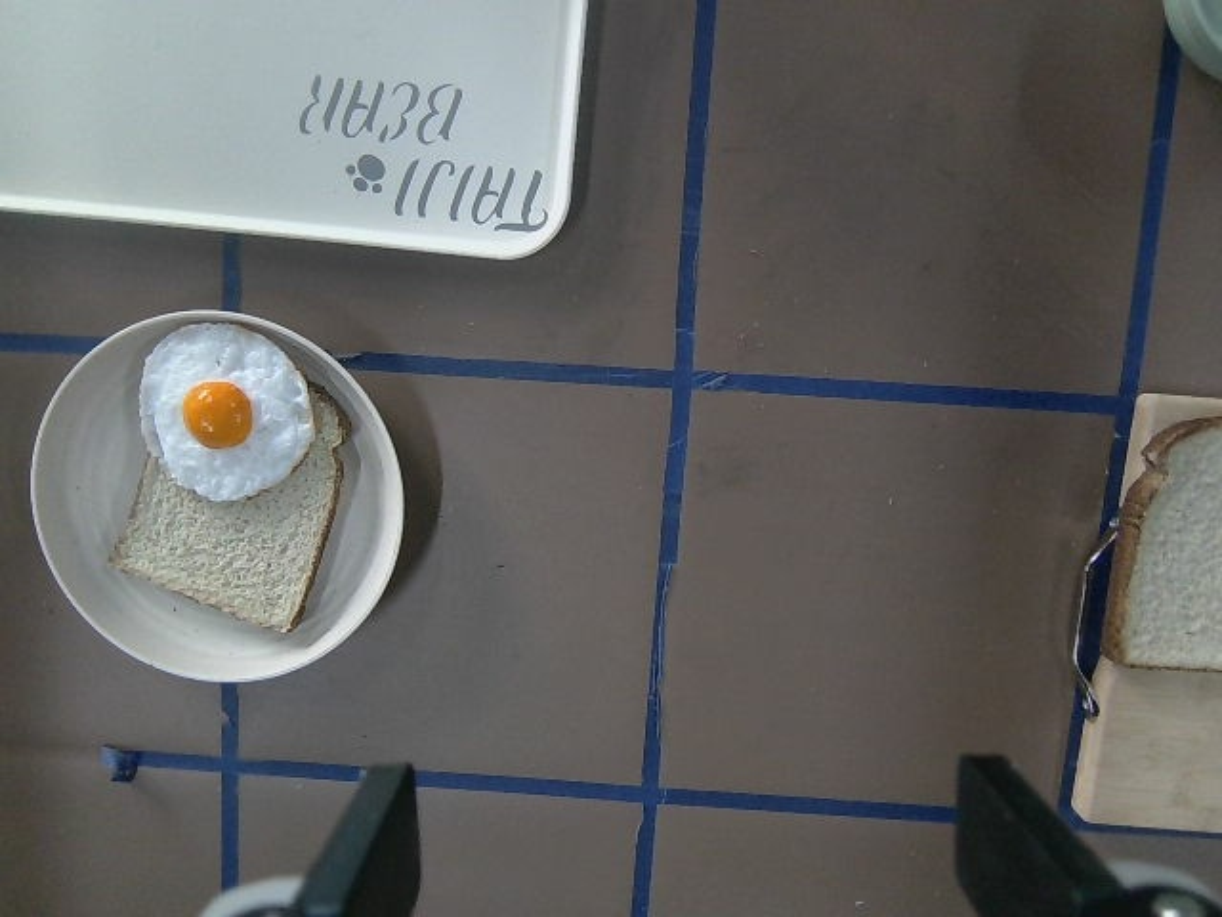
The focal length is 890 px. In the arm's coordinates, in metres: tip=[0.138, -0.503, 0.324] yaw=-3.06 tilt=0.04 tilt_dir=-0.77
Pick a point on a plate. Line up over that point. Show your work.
Plate: at (86, 467)
Going straight down, the gripper lands at: (655, 515)
Offset right in the image: about -0.306 m
Offset up in the image: about 0.035 m
Image right, in the arm's axes = (cos(yaw), sin(yaw)) = (cos(-3.06), sin(-3.06)) = (-0.997, -0.082)
Image up, in the arm's axes = (-sin(yaw), cos(yaw)) = (0.082, -0.997)
Move = offset right * image right + offset up * image up = -0.306 * (-0.997, -0.082) + 0.035 * (0.082, -0.997) = (0.308, -0.010) m
New position = tip + move = (0.138, -0.503) + (0.308, -0.010) = (0.446, -0.513) m
Length of the move = sqrt(0.308^2 + (-0.010)^2) = 0.308 m
Lined up before the move (within 0.02 m)? 0.308 >= 0.02, so no
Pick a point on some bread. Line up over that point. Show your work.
Bread: at (1165, 593)
Going straight down, the gripper lands at: (655, 515)
Offset right in the image: about 0.264 m
Offset up in the image: about -0.042 m
Image right, in the arm's axes = (cos(yaw), sin(yaw)) = (cos(-3.06), sin(-3.06)) = (-0.997, -0.082)
Image up, in the arm's axes = (-sin(yaw), cos(yaw)) = (0.082, -0.997)
Move = offset right * image right + offset up * image up = 0.264 * (-0.997, -0.082) + (-0.042) * (0.082, -0.997) = (-0.267, 0.020) m
New position = tip + move = (0.138, -0.503) + (-0.267, 0.020) = (-0.129, -0.483) m
Length of the move = sqrt((-0.267)^2 + 0.020^2) = 0.268 m
Lined up before the move (within 0.02 m)? 0.268 >= 0.02, so no
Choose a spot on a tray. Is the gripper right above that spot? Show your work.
Tray: at (379, 123)
Going straight down, the gripper lands at: (655, 515)
Offset right in the image: about -0.139 m
Offset up in the image: about 0.211 m
Image right, in the arm's axes = (cos(yaw), sin(yaw)) = (cos(-3.06), sin(-3.06)) = (-0.997, -0.082)
Image up, in the arm's axes = (-sin(yaw), cos(yaw)) = (0.082, -0.997)
Move = offset right * image right + offset up * image up = -0.139 * (-0.997, -0.082) + 0.211 * (0.082, -0.997) = (0.156, -0.199) m
New position = tip + move = (0.138, -0.503) + (0.156, -0.199) = (0.294, -0.702) m
Length of the move = sqrt(0.156^2 + (-0.199)^2) = 0.253 m
Lined up (within 0.02 m)? 0.253 >= 0.02, so no
